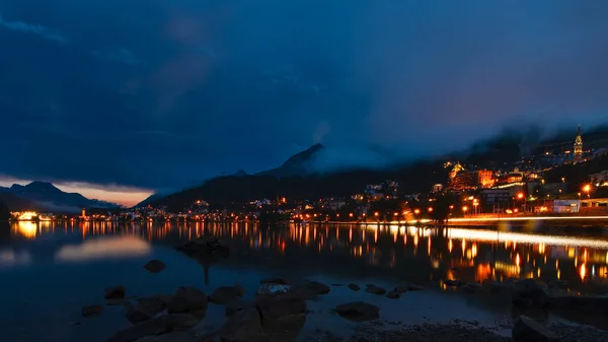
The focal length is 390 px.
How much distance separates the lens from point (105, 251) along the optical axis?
61.7 meters

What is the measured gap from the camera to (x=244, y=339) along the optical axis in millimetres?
16062

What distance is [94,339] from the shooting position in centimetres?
1789

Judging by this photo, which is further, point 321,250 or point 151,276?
point 321,250

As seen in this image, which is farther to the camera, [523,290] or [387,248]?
[387,248]

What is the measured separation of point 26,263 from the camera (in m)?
46.3

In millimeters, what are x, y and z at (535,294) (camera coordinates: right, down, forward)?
(12971, 6926, 21875)

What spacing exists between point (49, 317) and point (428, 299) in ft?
73.2

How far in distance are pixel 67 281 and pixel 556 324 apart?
3639 cm

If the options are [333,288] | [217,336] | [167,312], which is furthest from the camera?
[333,288]

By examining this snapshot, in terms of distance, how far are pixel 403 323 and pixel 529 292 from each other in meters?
8.28

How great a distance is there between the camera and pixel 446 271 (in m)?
35.9

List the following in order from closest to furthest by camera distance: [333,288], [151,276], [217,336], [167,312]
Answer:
[217,336] < [167,312] < [333,288] < [151,276]

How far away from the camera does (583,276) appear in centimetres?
3198

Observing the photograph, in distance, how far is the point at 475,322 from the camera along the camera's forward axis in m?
19.2

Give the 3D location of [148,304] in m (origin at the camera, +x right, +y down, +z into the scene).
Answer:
(-8.78, 7.55, 22.05)

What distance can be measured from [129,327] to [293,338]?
8398mm

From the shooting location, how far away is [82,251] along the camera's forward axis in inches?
2418

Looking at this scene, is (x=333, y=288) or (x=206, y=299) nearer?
(x=206, y=299)

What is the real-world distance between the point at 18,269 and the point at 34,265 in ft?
10.4

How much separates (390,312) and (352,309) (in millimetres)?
2299

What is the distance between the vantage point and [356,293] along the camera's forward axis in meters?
26.8

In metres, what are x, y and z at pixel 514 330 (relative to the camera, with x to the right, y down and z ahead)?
(8.80, 6.66, 16.34)
